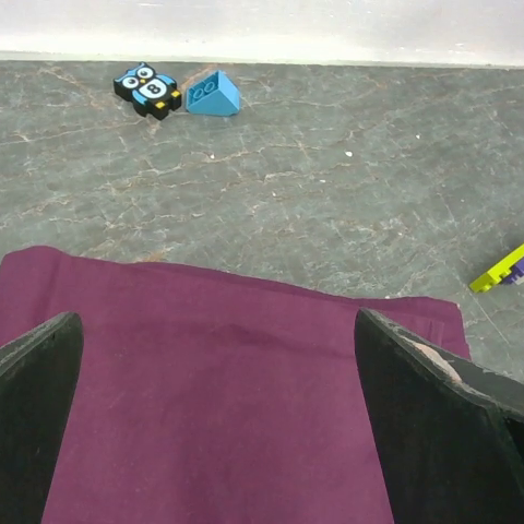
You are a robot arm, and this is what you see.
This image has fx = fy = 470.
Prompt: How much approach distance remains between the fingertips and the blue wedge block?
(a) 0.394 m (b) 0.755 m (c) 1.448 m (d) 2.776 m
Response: a

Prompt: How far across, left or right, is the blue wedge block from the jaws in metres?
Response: Left by 0.008 m

